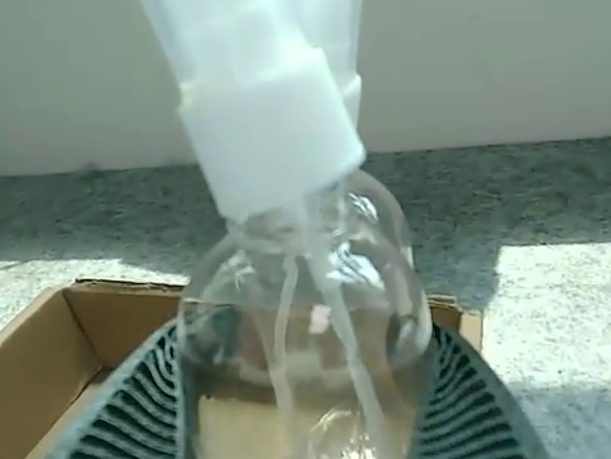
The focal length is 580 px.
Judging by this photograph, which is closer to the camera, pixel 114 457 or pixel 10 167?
pixel 114 457

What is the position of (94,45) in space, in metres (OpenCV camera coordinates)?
(-0.130, -0.114, 0.363)

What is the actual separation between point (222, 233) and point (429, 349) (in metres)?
0.217

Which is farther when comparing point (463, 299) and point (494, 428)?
point (463, 299)

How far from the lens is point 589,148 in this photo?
1.061 feet

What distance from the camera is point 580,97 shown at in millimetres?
321

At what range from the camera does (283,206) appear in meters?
0.094

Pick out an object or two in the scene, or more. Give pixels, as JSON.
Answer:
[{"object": "clear plastic bottle", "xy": [292, 323]}]

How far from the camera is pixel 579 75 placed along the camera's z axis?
31.5cm

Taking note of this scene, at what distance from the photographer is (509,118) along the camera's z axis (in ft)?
1.102

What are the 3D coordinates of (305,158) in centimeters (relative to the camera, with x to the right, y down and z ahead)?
(0.0, -1.1, 9.2)

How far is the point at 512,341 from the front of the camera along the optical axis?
21.2 centimetres

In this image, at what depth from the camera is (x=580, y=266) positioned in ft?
0.786

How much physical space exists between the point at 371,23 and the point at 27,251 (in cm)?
22.9

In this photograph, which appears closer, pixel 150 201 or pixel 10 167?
pixel 150 201

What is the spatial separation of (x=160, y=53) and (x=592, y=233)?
264mm

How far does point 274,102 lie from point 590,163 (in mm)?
273

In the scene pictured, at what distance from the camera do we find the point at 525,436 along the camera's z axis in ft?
0.278
